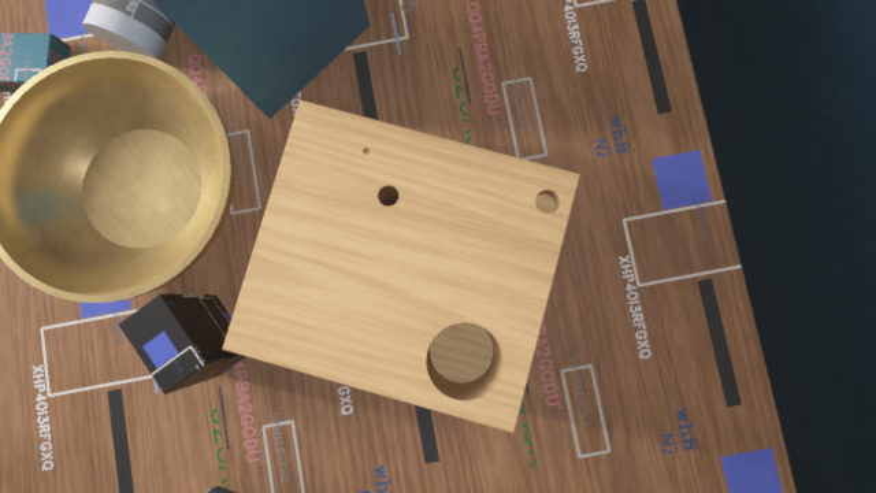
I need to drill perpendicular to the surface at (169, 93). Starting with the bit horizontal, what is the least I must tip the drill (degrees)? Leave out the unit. 40
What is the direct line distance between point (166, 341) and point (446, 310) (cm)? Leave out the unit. 16.4
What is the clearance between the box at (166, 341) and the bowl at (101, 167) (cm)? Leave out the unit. 1.2
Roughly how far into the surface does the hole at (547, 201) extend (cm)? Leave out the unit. 1.3
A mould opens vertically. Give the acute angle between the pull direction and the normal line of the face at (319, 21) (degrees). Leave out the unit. 90
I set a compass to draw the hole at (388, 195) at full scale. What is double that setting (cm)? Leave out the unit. 1.3
